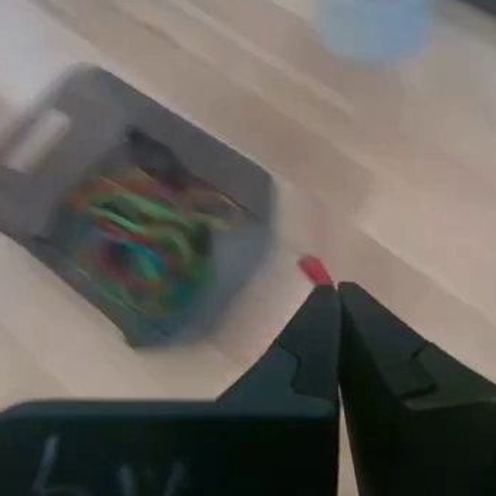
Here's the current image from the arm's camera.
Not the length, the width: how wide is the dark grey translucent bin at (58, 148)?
Around 203 millimetres, I'd say.
